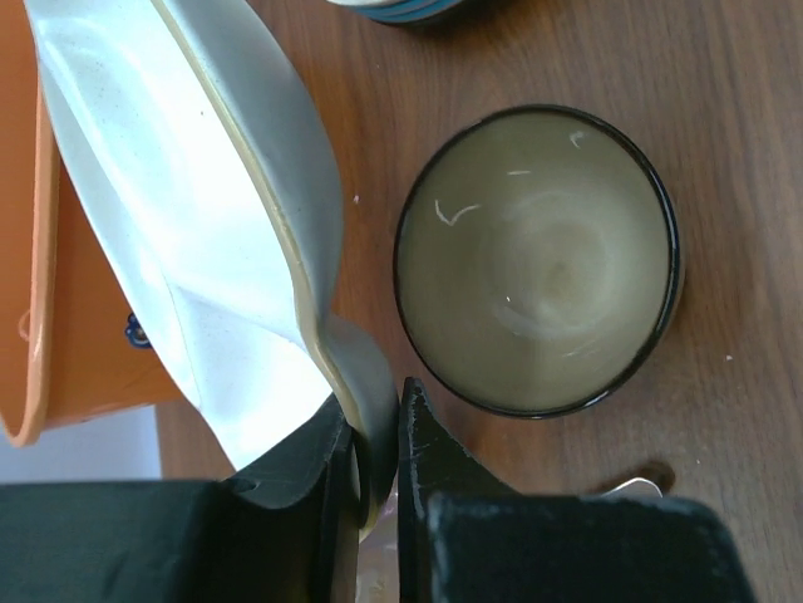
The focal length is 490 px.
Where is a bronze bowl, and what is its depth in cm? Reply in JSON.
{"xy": [537, 258], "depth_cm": 25.6}
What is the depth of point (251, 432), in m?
0.200
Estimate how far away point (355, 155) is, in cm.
35.8
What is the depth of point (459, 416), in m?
0.303
